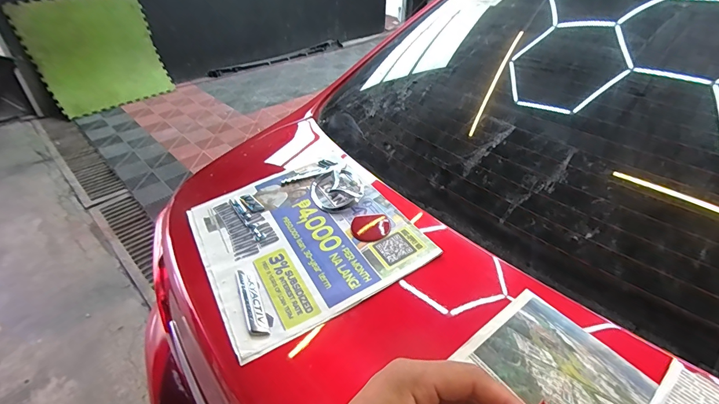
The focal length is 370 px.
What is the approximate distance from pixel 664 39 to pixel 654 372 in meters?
0.527

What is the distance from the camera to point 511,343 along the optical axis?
399mm

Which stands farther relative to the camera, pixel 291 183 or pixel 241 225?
pixel 291 183

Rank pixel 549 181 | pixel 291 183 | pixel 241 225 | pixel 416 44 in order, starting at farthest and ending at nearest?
1. pixel 416 44
2. pixel 291 183
3. pixel 241 225
4. pixel 549 181

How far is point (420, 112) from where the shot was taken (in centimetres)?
69.7

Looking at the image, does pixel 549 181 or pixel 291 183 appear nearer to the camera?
pixel 549 181

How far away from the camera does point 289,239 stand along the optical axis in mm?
544

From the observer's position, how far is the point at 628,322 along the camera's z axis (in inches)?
16.43

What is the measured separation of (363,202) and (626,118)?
1.330 feet

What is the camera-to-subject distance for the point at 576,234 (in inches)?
18.79

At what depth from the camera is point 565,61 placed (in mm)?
631

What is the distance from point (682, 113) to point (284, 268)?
1.945 ft

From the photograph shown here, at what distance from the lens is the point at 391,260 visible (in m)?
0.498

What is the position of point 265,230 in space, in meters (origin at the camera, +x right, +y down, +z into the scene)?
(-0.146, 0.044, 0.564)

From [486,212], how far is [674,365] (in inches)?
10.17

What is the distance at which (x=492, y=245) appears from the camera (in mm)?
512

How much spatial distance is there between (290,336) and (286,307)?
0.041 metres

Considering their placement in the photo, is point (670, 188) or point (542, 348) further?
point (670, 188)

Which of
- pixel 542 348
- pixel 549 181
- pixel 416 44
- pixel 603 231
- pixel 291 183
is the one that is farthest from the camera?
pixel 416 44

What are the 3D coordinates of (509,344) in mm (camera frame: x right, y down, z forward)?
(161, 153, 399)

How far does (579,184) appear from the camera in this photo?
1.665 feet

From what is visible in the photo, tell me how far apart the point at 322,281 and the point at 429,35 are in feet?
3.739

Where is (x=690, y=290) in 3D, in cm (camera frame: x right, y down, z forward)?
(36.7, 9.8, 41.1)
